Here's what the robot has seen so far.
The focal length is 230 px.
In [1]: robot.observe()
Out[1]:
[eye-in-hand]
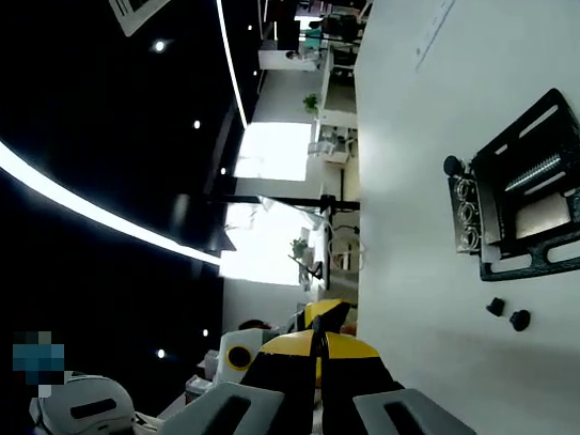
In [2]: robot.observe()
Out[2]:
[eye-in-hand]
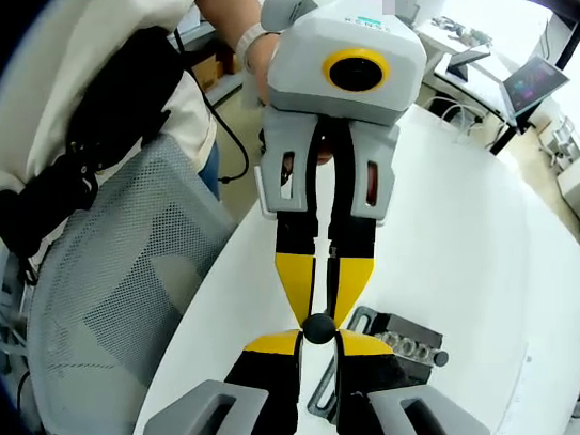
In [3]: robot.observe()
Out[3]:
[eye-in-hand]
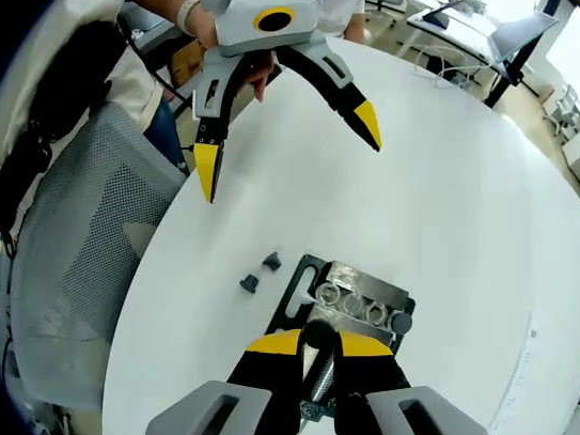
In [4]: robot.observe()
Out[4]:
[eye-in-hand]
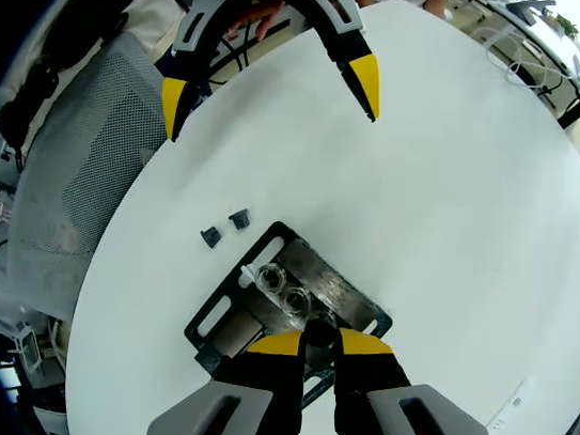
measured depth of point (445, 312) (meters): 0.16
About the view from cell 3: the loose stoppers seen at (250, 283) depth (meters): 0.22
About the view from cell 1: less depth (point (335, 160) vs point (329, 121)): point (329, 121)
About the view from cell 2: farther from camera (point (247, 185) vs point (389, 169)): point (247, 185)
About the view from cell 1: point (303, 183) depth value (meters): 4.52
